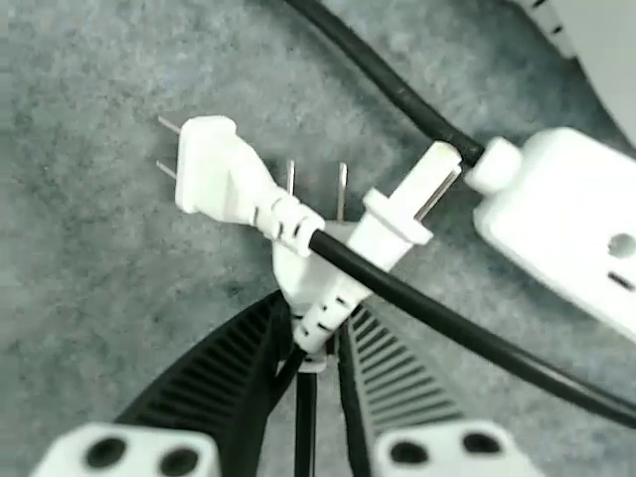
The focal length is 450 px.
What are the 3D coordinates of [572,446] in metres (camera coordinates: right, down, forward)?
(0.068, 0.055, 0.119)

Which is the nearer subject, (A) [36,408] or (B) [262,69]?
(B) [262,69]

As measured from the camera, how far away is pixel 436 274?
0.116 metres

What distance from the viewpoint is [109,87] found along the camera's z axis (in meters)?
0.123

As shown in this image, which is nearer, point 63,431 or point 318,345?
point 318,345

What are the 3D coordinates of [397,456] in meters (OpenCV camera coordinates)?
(0.013, 0.035, 0.073)

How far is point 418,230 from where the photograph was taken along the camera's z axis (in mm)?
93

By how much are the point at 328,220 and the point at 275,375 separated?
0.042 m

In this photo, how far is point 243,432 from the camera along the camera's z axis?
0.087 m

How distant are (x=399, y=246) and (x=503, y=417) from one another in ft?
0.203

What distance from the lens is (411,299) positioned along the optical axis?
0.093 m

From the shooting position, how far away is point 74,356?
14.4cm

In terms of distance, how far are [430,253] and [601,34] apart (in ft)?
0.193

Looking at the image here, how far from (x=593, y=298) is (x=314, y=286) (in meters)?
0.060

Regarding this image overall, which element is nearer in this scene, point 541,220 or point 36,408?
point 541,220

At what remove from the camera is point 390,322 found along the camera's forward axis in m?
0.109

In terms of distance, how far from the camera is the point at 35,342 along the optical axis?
0.146 m

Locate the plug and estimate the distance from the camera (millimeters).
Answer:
(299,262), 108 millimeters
